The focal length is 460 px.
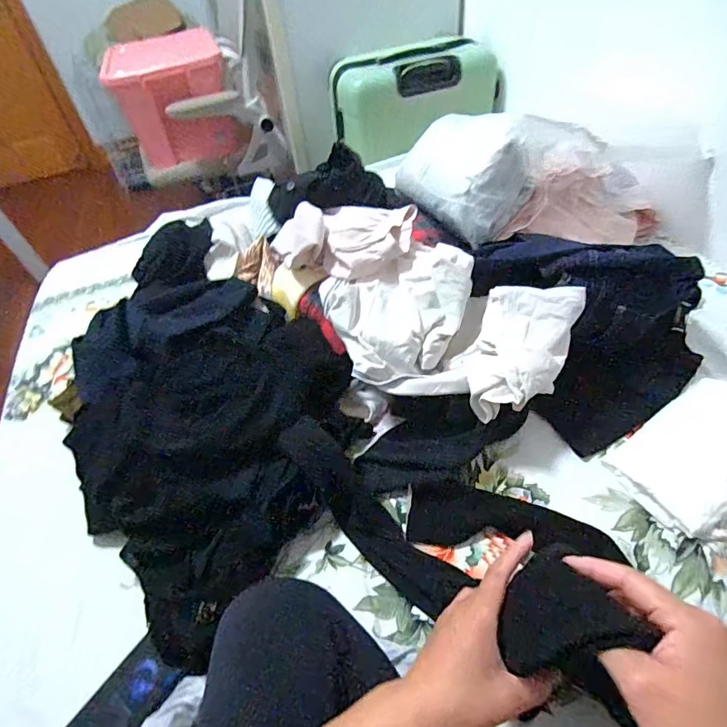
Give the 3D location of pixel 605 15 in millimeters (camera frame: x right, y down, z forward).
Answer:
(655, -941, 1240)

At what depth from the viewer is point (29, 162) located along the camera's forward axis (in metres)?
2.273

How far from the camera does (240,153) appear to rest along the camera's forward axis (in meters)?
1.624

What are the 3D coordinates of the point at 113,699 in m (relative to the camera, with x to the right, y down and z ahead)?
(-0.289, 0.388, 0.530)

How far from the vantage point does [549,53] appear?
1373 millimetres

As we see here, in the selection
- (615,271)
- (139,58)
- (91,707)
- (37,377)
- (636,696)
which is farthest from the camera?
(139,58)

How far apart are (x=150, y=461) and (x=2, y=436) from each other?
15.63 inches

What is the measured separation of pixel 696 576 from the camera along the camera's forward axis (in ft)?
1.830

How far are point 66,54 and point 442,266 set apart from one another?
7.902ft

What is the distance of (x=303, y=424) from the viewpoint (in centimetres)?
67.9

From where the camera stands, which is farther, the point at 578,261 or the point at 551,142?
the point at 551,142

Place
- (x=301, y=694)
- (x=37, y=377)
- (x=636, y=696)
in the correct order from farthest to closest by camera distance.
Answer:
(x=37, y=377), (x=301, y=694), (x=636, y=696)

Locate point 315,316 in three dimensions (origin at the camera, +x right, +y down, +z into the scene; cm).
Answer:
(-8.2, -8.1, 78.7)

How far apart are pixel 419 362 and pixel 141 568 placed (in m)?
0.475

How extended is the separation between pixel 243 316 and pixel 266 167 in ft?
3.662

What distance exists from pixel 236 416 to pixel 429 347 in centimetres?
29.9

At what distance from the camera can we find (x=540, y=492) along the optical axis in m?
0.648

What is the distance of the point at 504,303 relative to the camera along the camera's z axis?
677mm

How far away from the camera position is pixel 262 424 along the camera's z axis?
655mm

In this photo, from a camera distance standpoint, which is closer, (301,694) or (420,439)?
(301,694)

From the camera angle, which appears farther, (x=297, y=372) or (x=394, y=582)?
(x=297, y=372)

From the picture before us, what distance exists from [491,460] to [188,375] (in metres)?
0.471

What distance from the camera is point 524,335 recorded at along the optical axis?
2.176 ft
